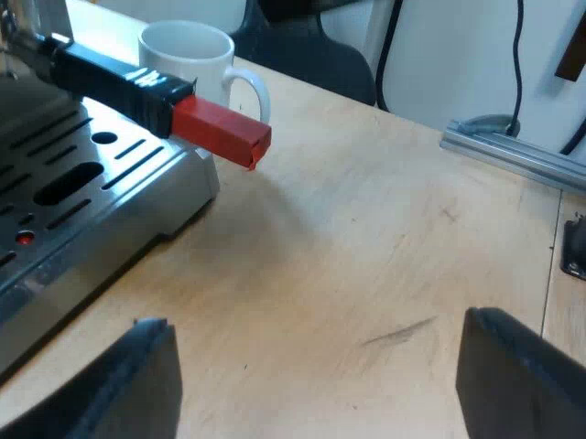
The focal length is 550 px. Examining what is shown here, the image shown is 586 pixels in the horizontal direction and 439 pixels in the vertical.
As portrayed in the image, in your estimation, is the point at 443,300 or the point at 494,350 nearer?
the point at 494,350

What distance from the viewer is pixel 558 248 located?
19.88 inches

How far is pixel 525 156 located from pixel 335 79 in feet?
1.900

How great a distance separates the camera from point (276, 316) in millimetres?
387

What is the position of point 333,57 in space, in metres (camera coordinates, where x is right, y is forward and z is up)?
(0.069, 1.164, 0.369)

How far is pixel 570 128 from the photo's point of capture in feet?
3.954

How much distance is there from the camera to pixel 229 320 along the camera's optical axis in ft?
1.238

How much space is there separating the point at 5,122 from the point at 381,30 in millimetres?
1074

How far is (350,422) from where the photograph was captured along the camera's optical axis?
0.334 m

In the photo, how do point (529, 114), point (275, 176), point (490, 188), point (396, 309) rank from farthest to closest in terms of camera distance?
point (529, 114) > point (490, 188) > point (275, 176) > point (396, 309)

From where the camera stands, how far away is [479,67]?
49.98 inches

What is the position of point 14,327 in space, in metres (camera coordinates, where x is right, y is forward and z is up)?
(-0.150, 0.293, -0.050)

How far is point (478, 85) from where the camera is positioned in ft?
4.239

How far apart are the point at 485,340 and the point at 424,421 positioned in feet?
0.864

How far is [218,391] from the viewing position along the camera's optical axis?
33.5cm

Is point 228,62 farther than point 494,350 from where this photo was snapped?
Yes

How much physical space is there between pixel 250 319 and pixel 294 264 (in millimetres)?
67

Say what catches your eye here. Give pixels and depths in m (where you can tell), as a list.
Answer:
- dark handle (120, 82): 0.276 m
- white mug (189, 56)
- espresso machine (82, 192): 0.366 m
